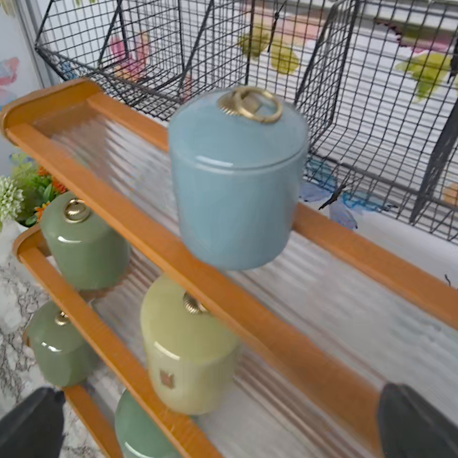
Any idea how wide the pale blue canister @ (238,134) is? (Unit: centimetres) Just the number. 6.7
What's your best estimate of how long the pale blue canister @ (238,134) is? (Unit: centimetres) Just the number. 9.4
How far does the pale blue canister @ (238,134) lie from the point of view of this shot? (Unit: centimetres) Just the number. 16.1
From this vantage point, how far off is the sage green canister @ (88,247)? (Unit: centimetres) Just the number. 31.0
